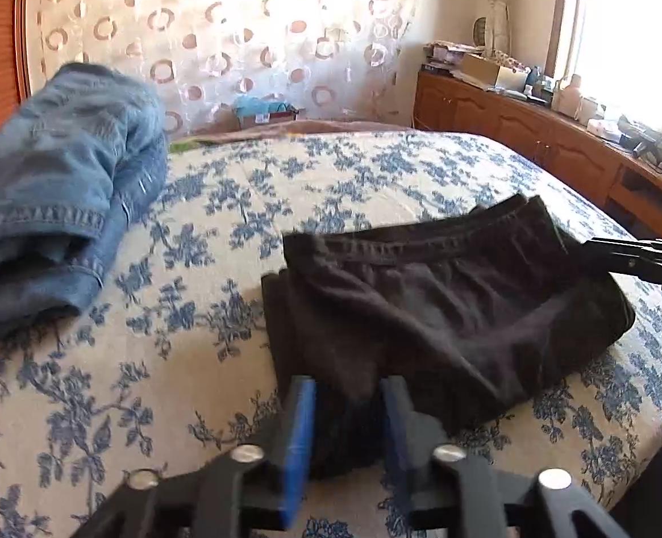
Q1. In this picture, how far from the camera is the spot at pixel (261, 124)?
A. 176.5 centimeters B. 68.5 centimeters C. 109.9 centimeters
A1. A

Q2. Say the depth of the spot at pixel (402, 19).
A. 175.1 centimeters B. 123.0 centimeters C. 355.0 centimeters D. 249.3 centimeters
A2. A

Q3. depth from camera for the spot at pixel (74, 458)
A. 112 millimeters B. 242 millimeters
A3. A

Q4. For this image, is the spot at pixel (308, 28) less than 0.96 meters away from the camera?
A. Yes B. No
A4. B

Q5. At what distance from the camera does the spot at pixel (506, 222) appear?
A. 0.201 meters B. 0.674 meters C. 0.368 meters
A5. A

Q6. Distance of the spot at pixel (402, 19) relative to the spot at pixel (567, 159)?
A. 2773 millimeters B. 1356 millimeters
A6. B

